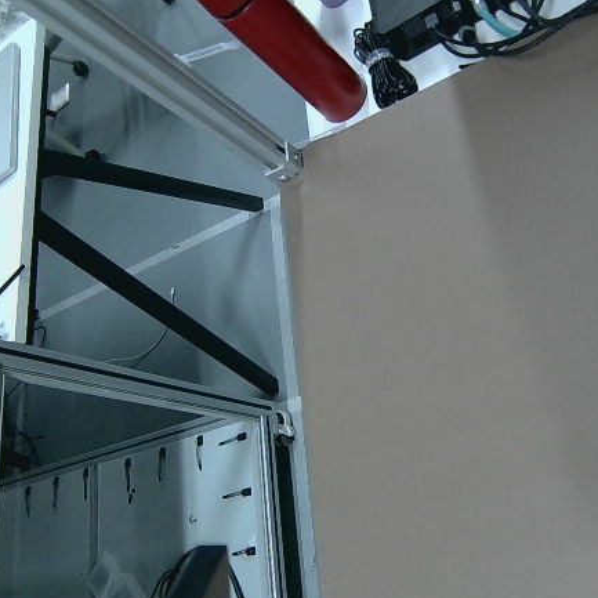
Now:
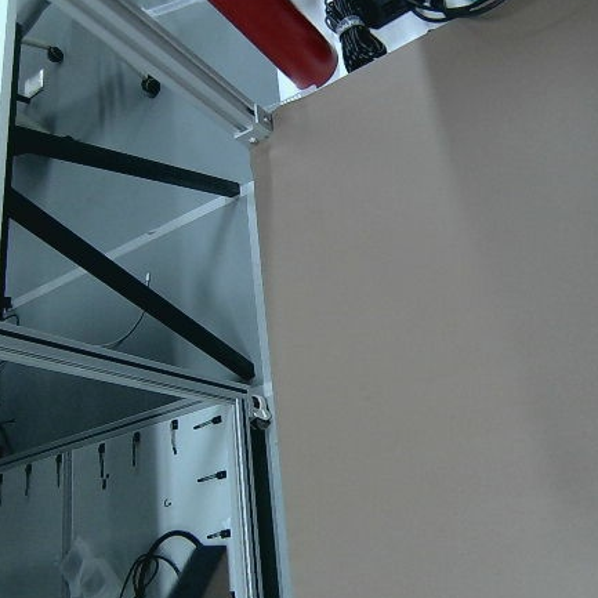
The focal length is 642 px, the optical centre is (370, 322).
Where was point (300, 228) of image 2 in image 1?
[331, 267]
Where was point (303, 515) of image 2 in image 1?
[336, 561]
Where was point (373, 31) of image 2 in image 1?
[402, 62]
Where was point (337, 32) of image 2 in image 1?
[366, 64]
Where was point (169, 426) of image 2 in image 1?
[194, 441]
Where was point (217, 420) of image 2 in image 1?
[242, 437]
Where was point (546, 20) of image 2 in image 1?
[582, 59]
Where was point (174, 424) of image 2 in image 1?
[199, 440]
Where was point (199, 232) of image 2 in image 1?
[223, 247]
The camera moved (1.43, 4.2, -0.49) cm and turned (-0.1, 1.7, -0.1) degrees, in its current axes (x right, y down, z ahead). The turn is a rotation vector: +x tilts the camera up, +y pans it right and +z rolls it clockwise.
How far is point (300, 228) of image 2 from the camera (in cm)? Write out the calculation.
In image 1: (331, 267)
Lens distortion: small
Without the rotation = (331, 267) rotated by (0.1, -1.7, 0.1) degrees = (312, 266)
Shift in y = 266 - 228 = 38 px
Pixels from centre = 266 - 322 = -56 px
Depth = (focal length * move down - pixels from centre * move ahead) / shift = (642 * 4.2 - (-56) * (-0.49)) / 38 = (2696.4 - 27.44) / 38 = 2668.96 / 38 = 70.2 cm
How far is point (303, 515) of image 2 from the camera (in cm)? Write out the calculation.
In image 1: (336, 561)
Lens distortion: small
Without the rotation = (336, 561) rotated by (0.1, -1.7, 0.1) degrees = (316, 560)
Shift in y = 560 - 515 = 45 px
Pixels from centre = 560 - 322 = 238 px
Depth = (focal length * move down - pixels from centre * move ahead) / shift = (642 * 4.2 - 238 * (-0.49)) / 45 = (2696.4 - (-116.62)) / 45 = 2813.02 / 45 = 62.5 cm
